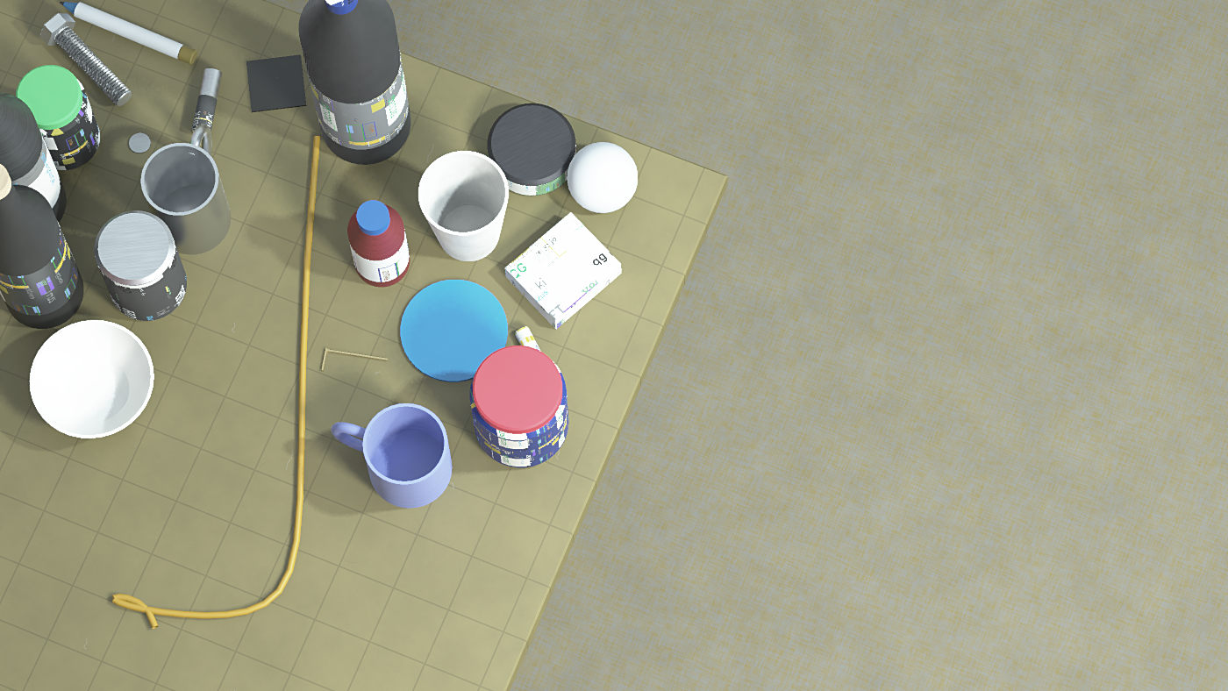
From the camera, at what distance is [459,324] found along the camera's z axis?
11.785ft

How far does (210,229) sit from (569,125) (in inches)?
14.01

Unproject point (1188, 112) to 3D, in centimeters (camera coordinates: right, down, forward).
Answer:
(66.1, -26.8, 435.3)

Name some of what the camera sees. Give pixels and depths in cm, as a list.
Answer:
- bolt [83, 56]: 366.2 cm
- tile [275, 83]: 367.5 cm

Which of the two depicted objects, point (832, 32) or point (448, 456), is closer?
point (448, 456)

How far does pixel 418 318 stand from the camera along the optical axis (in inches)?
141.52

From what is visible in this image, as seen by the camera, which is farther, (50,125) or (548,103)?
(548,103)

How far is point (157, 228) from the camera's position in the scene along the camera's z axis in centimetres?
351.4

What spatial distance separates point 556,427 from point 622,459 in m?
0.751

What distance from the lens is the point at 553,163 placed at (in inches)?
142.13

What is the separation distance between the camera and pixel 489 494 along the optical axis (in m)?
3.543

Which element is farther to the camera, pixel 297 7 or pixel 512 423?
pixel 297 7

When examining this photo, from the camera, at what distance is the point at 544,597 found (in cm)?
351.1

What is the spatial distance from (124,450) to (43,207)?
0.878 feet

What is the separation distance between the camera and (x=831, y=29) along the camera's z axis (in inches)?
172.88

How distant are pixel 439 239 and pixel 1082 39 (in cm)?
110.6

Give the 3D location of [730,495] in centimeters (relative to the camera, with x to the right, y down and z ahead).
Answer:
(12.9, 16.7, 421.4)

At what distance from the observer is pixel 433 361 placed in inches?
140.98
